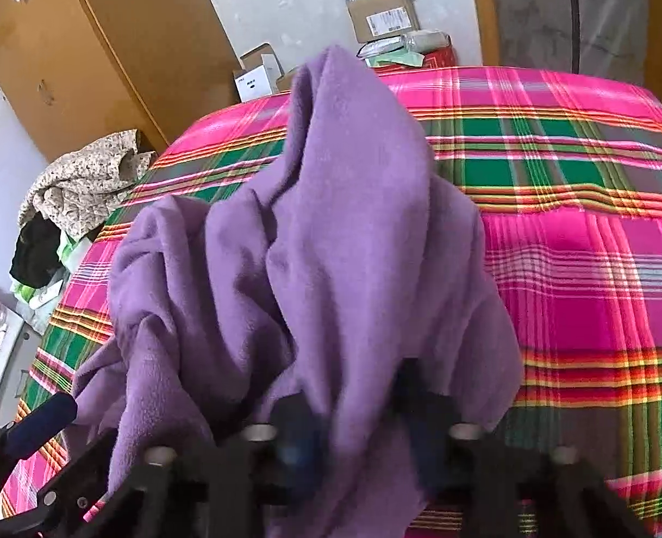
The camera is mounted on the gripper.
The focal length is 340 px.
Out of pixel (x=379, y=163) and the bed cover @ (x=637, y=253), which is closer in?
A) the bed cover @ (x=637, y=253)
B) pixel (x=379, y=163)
B) pixel (x=379, y=163)
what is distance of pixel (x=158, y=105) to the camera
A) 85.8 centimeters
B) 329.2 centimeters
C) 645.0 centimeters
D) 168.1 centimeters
A) 85.8 centimeters
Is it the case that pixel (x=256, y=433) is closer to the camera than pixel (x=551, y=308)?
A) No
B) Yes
B) Yes
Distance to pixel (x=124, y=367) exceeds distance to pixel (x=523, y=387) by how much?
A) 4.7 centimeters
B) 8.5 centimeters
A) 4.7 centimeters
